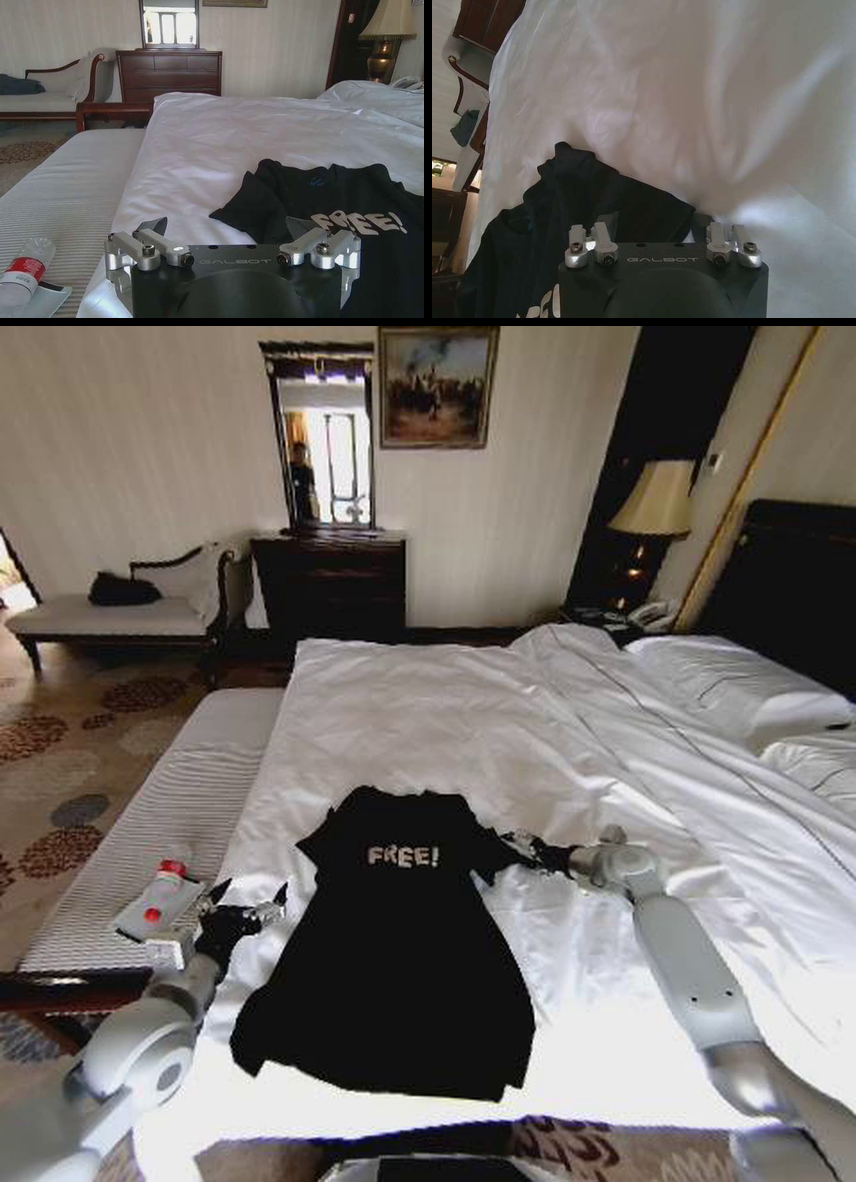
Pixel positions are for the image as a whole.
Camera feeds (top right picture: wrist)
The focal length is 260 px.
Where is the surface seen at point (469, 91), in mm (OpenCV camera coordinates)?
(-2088, -845, 3135)

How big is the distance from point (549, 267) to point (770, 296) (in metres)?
0.28

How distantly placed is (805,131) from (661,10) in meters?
0.25

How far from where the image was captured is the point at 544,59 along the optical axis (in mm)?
623

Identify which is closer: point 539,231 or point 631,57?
point 631,57

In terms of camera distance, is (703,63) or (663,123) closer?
(703,63)

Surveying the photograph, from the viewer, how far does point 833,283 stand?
0.12 metres

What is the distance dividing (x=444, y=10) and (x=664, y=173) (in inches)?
137.38

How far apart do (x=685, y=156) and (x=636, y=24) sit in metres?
0.22

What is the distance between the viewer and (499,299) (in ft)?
1.27

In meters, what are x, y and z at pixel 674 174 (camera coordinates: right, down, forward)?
(0.028, 0.011, 0.218)

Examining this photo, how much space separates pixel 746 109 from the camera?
0.562ft

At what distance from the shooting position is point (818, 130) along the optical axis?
5.07 inches

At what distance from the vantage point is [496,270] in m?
0.43

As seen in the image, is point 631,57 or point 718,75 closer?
point 718,75

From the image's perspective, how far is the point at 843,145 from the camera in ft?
0.40

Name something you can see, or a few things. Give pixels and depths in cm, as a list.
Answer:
- T-shirt (591,198): 29.9 cm

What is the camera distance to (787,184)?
0.440 feet
